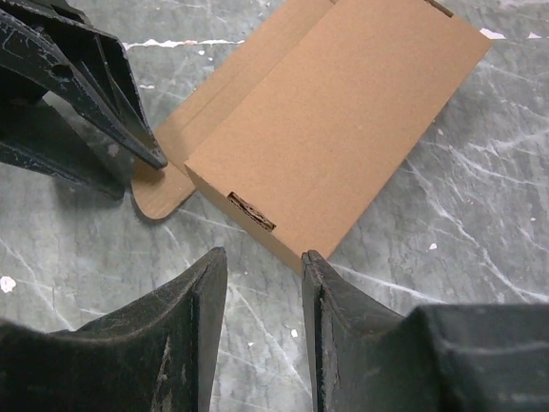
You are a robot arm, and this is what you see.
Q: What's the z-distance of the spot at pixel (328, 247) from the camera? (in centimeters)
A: The camera is 19.2cm from the spot at pixel (328, 247).
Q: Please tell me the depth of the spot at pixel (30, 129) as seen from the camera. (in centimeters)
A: About 21.1cm.
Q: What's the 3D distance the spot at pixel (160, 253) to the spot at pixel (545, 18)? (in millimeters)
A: My estimate is 348mm.
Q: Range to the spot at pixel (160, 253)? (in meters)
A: About 0.240m.
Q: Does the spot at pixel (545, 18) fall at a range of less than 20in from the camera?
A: yes
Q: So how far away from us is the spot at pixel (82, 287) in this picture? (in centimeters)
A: Depth: 23.3cm.
